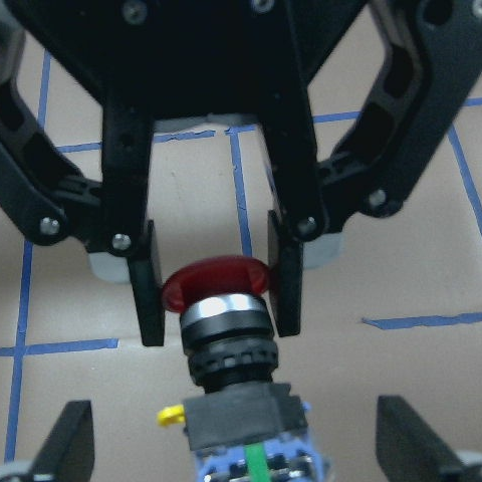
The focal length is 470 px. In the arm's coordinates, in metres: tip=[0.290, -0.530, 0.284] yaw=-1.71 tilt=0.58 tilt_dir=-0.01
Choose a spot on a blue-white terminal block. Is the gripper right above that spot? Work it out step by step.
Blue-white terminal block: pixel (250, 457)
Going straight down, the gripper lands at: (231, 409)
Gap right in the image ≈ 0.005 m
Gap up in the image ≈ -0.016 m
Image right, in the arm's axes = (cos(yaw), sin(yaw)) = (cos(-1.71), sin(-1.71)) = (-0.139, -0.990)
Image up, in the arm's axes = (-sin(yaw), cos(yaw)) = (0.990, -0.139)
Move = gap right × image right + gap up × image up = 0.005 × (-0.139, -0.990) + (-0.016) × (0.990, -0.139) = (-0.017, -0.003) m
New position = tip + move = (0.290, -0.530) + (-0.017, -0.003) = (0.273, -0.533) m
Length of the move = √((-0.017)² + (-0.003)²) = 0.017 m
Lined up (within 0.02 m)? 0.017 < 0.02, so yes
